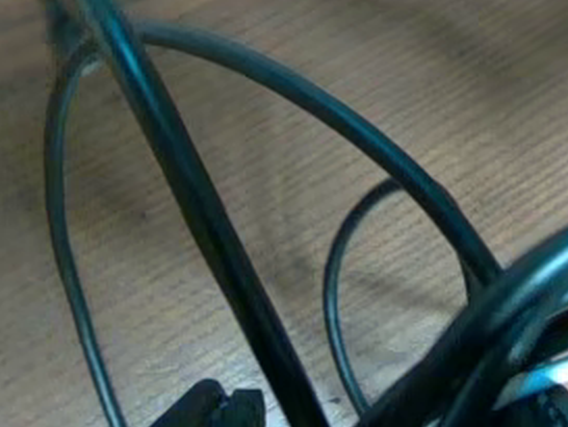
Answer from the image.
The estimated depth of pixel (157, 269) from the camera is 23 centimetres.
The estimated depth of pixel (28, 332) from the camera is 23 centimetres.
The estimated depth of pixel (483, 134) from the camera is 25 centimetres.
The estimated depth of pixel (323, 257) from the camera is 24 centimetres.
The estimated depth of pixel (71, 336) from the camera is 23 centimetres.
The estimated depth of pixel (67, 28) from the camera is 24 centimetres.
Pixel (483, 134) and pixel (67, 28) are 15 centimetres apart.
